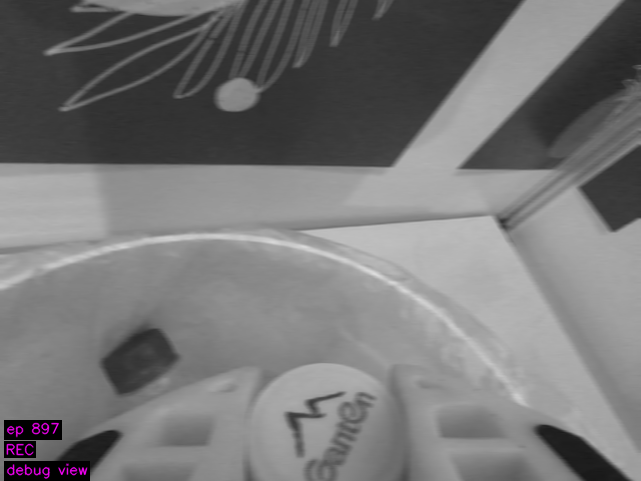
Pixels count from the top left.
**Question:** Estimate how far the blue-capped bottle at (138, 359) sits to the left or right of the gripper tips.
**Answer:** left: 86 mm

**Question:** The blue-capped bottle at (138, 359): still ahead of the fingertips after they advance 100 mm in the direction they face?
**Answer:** no

